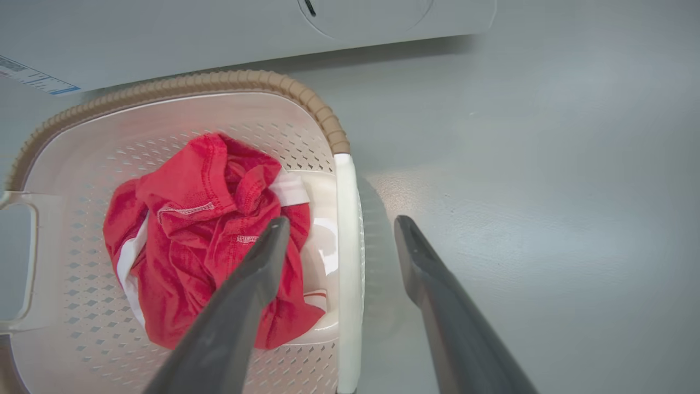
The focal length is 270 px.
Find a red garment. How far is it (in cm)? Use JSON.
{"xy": [208, 198], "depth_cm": 20.7}
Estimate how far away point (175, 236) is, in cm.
21.7
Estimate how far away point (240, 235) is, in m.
0.219
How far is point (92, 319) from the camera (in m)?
0.239
